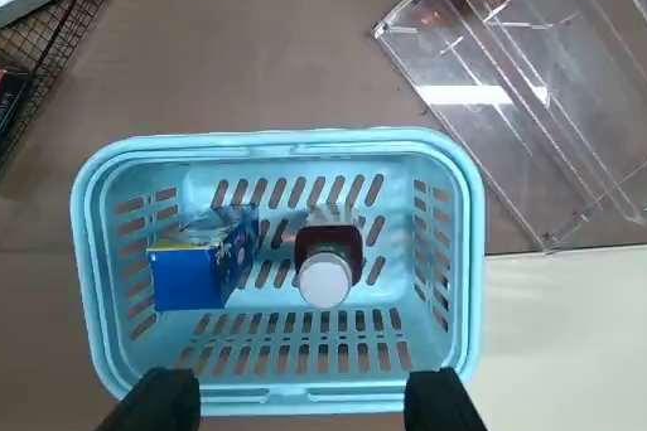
the Oreo cookies camera distance	38.4 centimeters
the shopping basket physical width	32.2 centimeters
the shopping basket at (291, 397)–the Oreo cookies at (194, 271) distance	13.6 centimeters
